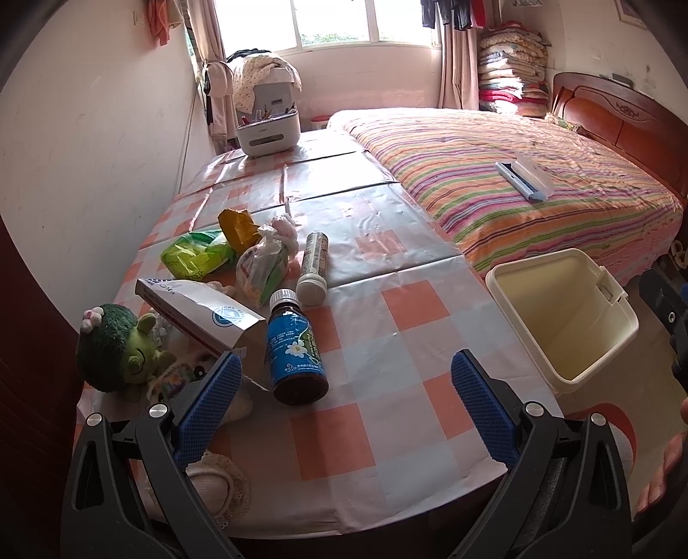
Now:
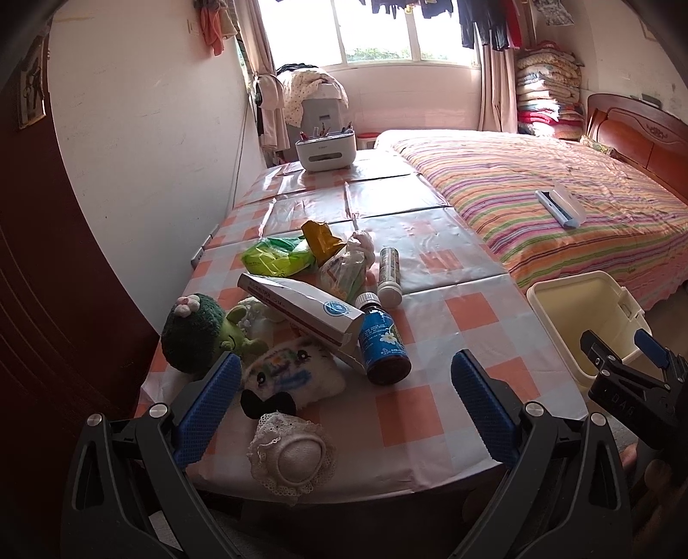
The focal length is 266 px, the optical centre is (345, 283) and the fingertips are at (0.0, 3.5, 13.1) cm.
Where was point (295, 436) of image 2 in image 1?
[192, 471]
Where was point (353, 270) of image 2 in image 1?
[267, 263]
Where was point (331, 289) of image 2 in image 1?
[244, 287]
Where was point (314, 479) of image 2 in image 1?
[227, 513]
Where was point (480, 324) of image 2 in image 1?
[424, 321]
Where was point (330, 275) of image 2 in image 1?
[243, 271]
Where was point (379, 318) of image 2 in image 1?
[290, 322]
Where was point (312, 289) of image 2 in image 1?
[210, 291]
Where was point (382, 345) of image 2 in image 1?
[287, 359]
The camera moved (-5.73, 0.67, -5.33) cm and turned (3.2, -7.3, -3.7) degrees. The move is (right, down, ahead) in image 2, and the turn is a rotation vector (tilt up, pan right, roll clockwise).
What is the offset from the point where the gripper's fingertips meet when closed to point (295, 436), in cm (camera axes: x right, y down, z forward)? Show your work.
Same point in image 1: (192, 471)
Lens distortion: too large to triangulate
Depth by eye ≈ 18.0 cm
Right of the camera ≈ -3.9 cm
Down from the camera ≈ 12.0 cm
From the fingertips = (right, down, depth) − fingertips = (-3.9, 12.0, 18.0) − (0.0, 3.5, 13.1) = (-3.9, 8.5, 4.9) cm
If I closed now, would that point be between the fingertips? no
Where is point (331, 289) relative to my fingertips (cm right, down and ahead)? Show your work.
Same point in image 1: (244, 287)
Lens distortion: too large to triangulate
Depth by eye ≈ 34.0 cm
Right of the camera = (x − centre x) × depth / focal length = (331 − 345) × 34.0 / 266 = -1.8 cm
Down from the camera = (y − centre y) × depth / focal length = (289 − 283) × 34.0 / 266 = 0.8 cm
From the fingertips = (right, down, depth) − fingertips = (-1.8, 0.8, 34.0) − (0.0, 3.5, 13.1) = (-1.8, -2.7, 20.9) cm
If I closed now, would that point be between the fingertips? no
